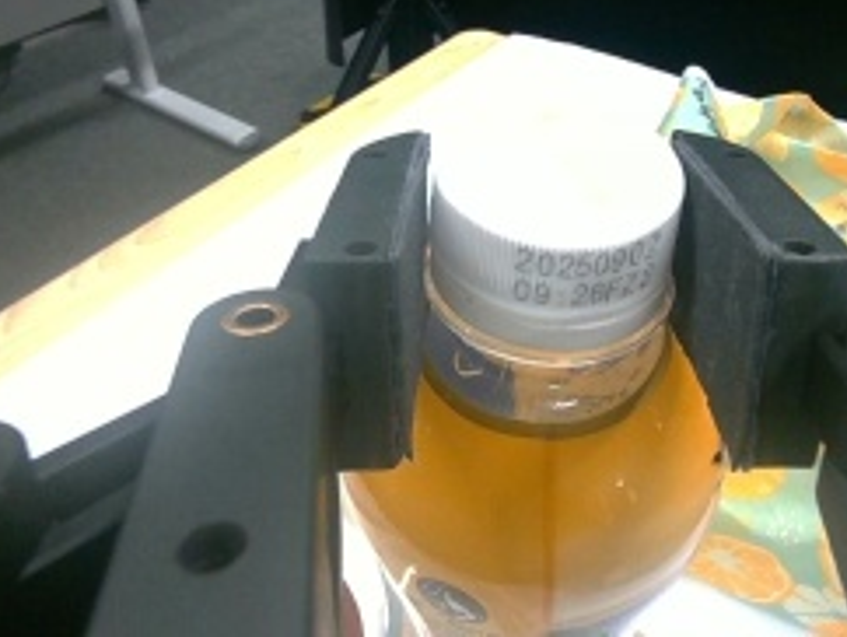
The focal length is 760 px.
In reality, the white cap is 2.9 cm wide.
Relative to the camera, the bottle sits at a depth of 9.4 cm.
